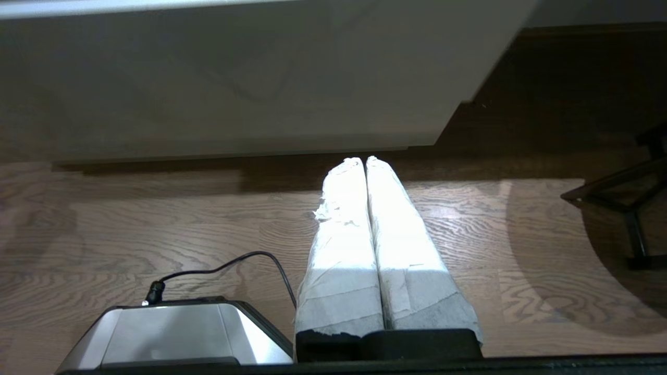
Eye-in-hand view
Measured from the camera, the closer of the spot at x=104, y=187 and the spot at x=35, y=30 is the spot at x=35, y=30.
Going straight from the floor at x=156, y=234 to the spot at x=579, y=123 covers 121.0 centimetres.
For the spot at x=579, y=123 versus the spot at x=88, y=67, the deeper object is the spot at x=579, y=123.
